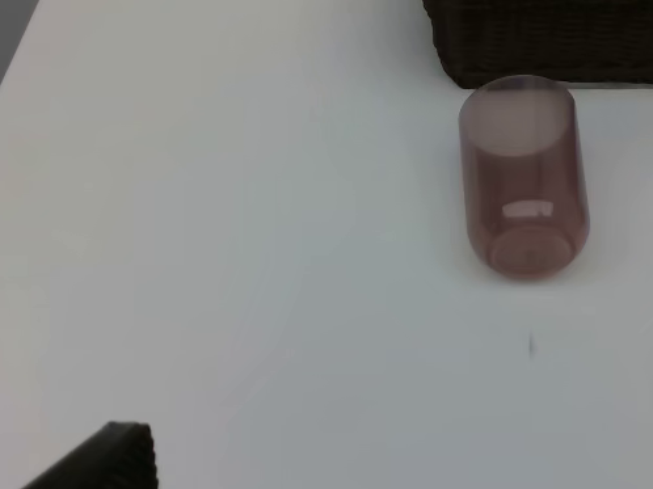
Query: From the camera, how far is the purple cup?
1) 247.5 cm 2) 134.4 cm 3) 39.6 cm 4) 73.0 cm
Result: 3)
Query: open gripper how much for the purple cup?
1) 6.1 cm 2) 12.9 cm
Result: 1)
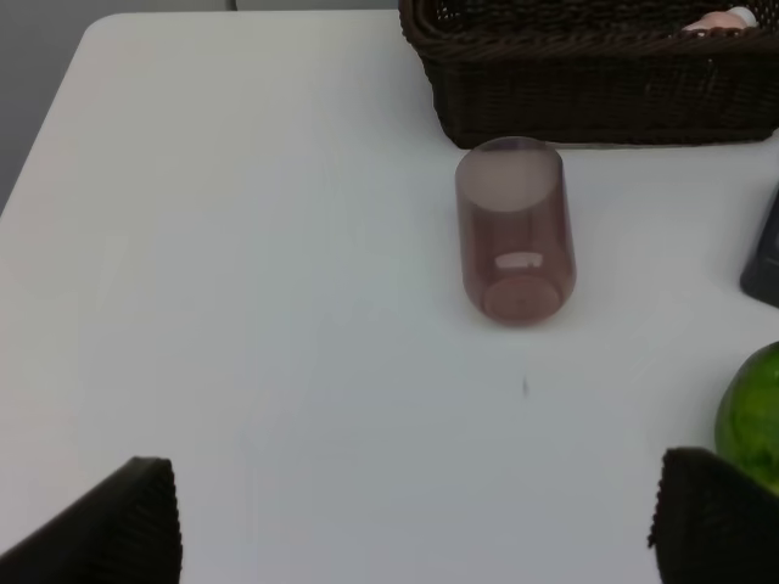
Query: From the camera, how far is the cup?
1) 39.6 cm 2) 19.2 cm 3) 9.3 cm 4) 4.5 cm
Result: 1)
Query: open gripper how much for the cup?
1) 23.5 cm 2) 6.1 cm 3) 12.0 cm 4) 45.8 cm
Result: 2)
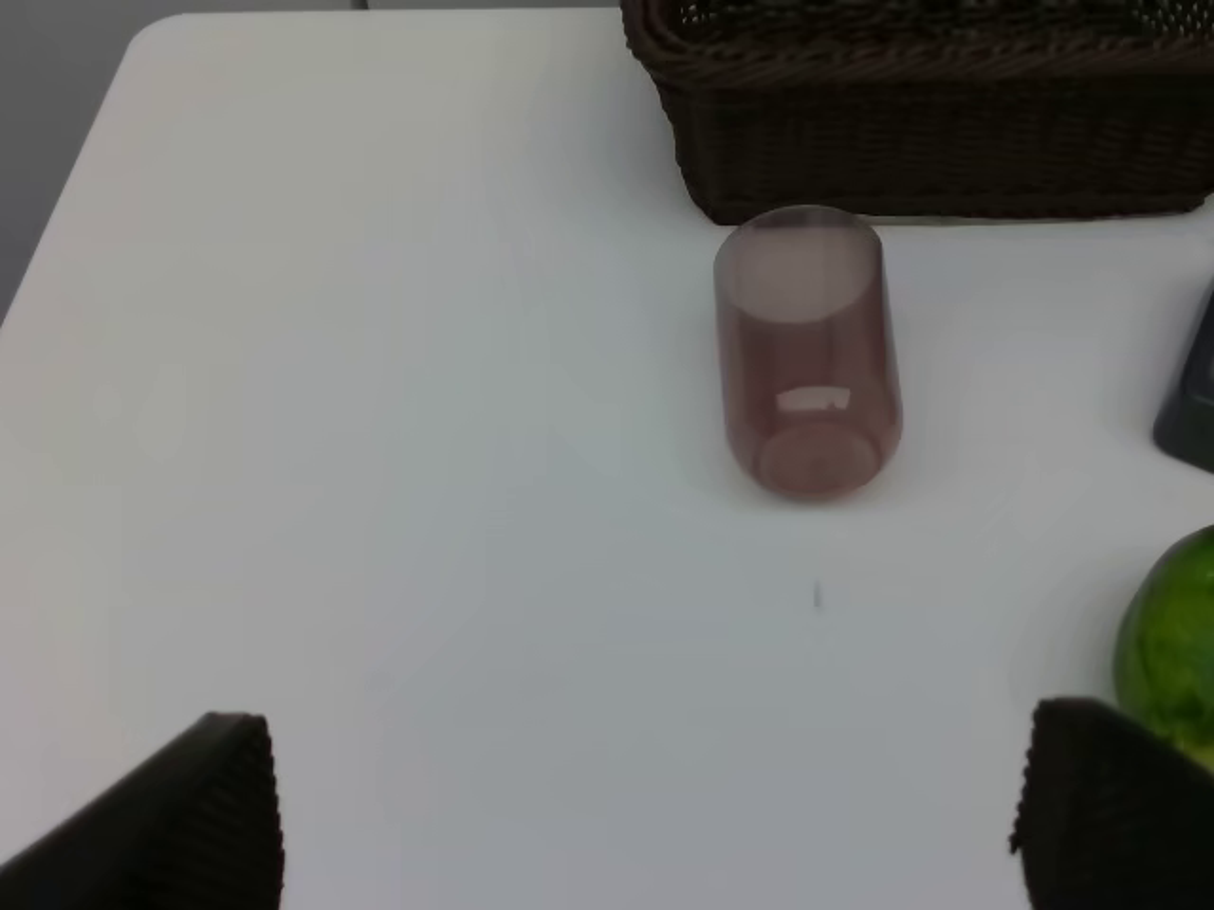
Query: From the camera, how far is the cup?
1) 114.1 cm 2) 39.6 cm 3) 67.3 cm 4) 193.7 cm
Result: 2)
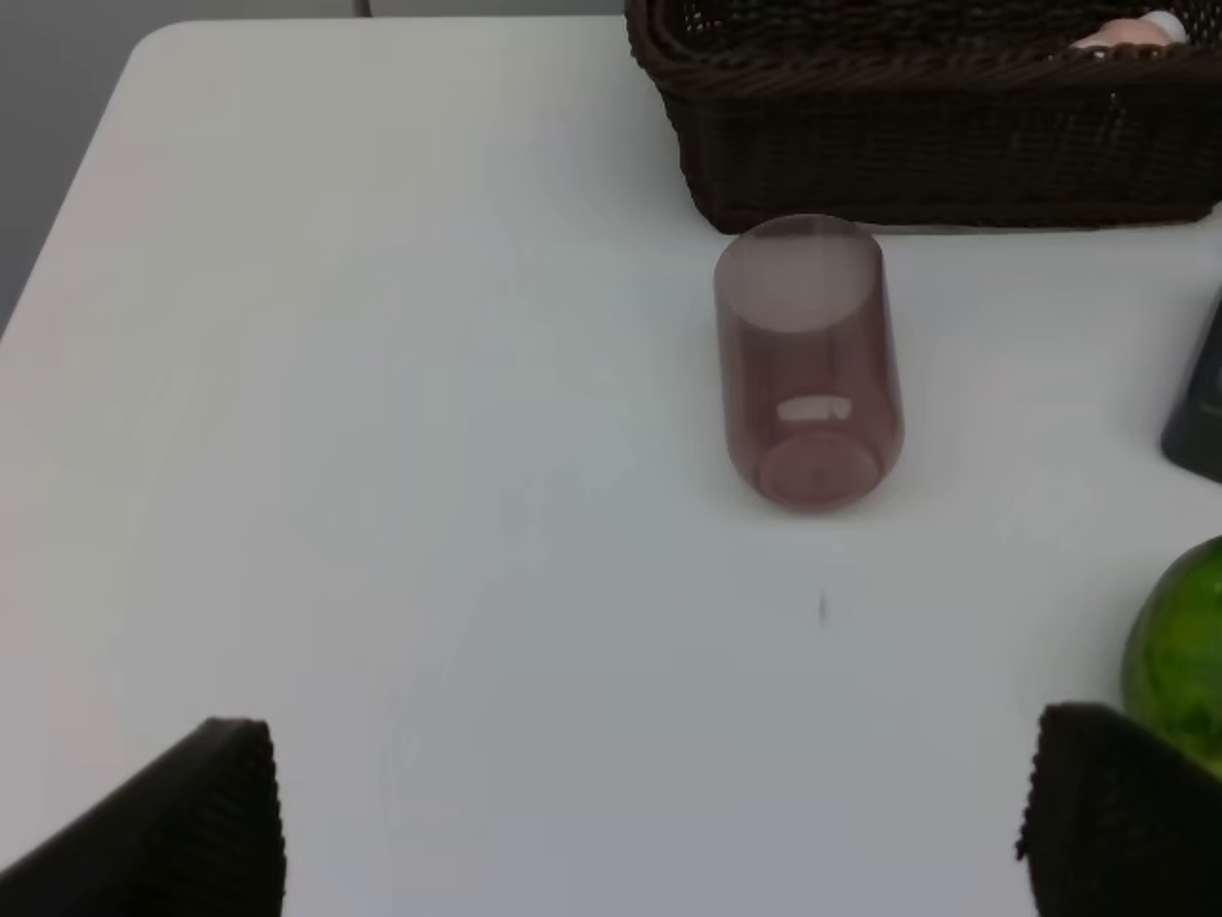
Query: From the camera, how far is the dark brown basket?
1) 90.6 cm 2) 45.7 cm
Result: 2)
